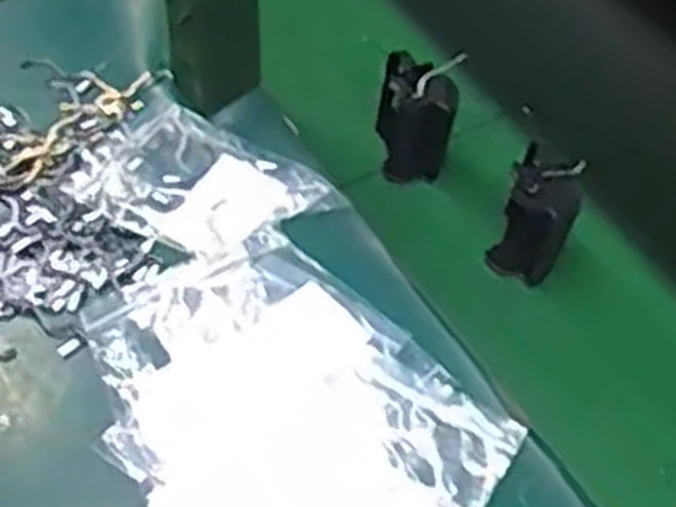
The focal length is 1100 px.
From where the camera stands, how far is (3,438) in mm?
570

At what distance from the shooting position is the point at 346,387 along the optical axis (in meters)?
0.579

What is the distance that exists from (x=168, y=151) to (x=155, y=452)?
0.654ft

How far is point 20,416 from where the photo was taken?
0.575 metres

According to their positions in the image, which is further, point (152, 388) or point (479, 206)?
point (479, 206)

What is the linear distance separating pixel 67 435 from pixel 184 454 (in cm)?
6.3

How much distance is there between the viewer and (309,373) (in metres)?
0.582

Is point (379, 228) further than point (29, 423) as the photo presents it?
Yes

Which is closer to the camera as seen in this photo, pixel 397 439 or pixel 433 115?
pixel 397 439

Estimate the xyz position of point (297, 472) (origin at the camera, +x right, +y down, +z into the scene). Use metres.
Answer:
(-0.020, 0.109, 0.548)

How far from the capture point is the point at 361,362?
587 mm

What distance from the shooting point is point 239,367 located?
58.5 centimetres

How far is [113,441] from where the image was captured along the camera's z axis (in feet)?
1.840

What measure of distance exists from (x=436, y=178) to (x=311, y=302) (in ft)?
0.420

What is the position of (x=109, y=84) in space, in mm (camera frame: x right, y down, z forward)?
(-150, -110, 712)

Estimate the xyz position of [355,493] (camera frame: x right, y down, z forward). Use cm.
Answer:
(0.9, 11.8, 54.2)

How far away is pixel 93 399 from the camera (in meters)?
0.575

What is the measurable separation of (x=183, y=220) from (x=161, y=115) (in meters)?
0.087

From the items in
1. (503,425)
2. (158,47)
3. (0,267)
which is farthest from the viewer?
(158,47)

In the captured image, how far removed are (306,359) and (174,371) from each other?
2.78 inches

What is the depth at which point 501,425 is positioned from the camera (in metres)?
0.561

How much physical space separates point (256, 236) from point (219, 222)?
0.99 inches

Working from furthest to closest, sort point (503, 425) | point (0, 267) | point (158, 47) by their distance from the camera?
point (158, 47) → point (0, 267) → point (503, 425)
